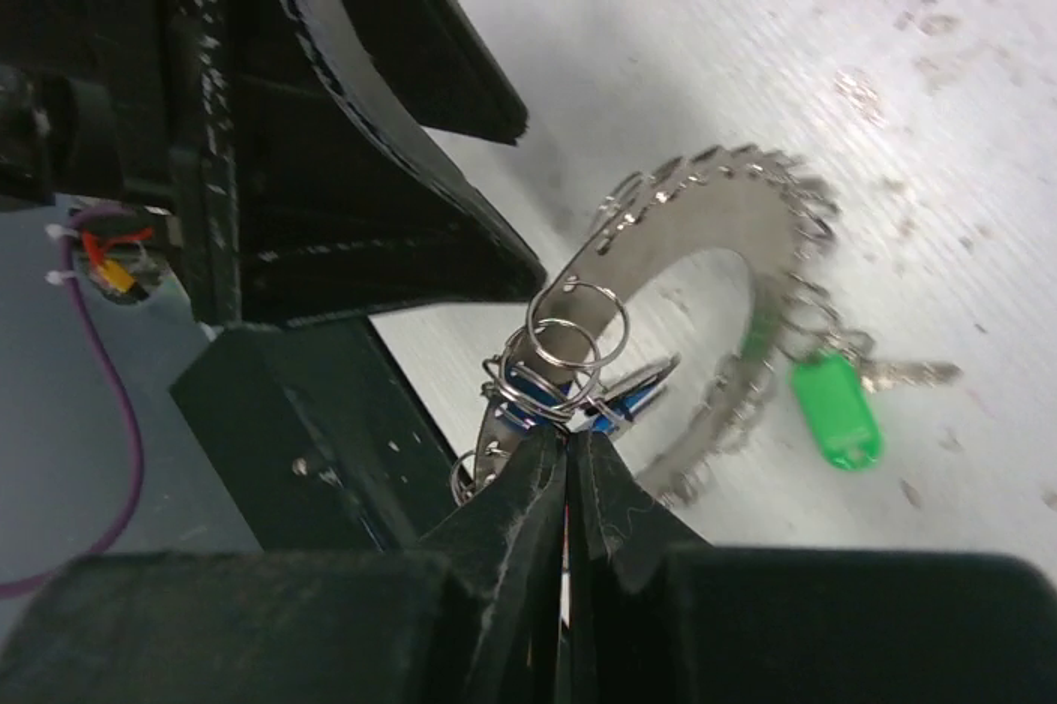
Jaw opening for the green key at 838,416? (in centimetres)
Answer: 2.1 centimetres
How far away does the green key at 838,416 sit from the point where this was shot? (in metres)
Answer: 0.228 metres
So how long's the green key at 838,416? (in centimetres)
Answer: 4.4 centimetres
